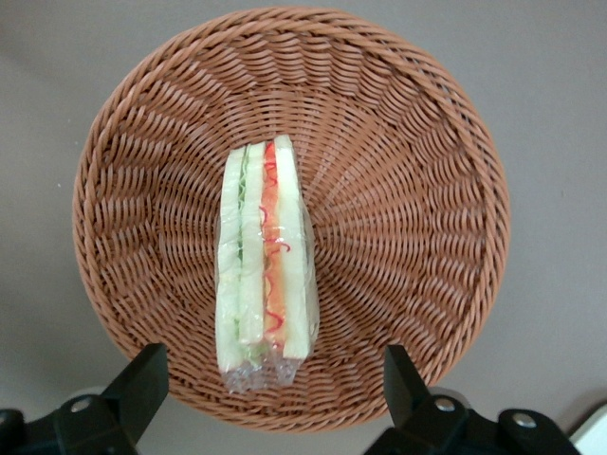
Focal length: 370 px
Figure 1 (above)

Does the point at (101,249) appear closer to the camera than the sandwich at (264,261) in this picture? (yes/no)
no
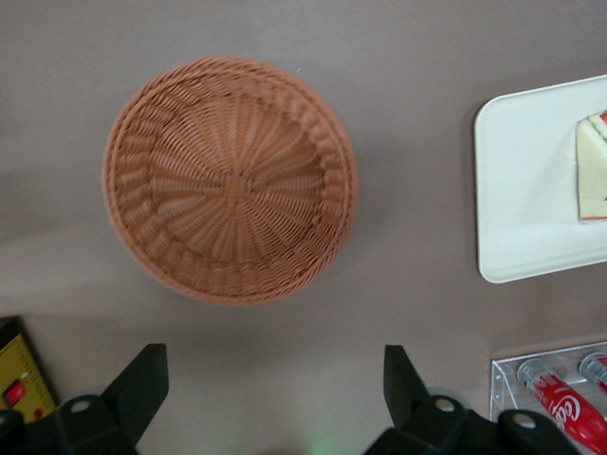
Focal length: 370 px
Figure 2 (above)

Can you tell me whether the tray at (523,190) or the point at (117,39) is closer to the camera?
the point at (117,39)
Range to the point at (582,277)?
56.1 cm
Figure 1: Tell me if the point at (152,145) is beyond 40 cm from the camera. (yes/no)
no
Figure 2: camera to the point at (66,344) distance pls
54.3 cm
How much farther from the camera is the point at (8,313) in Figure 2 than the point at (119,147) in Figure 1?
27.4 cm
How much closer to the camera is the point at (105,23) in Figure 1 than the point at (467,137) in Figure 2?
20.6 cm
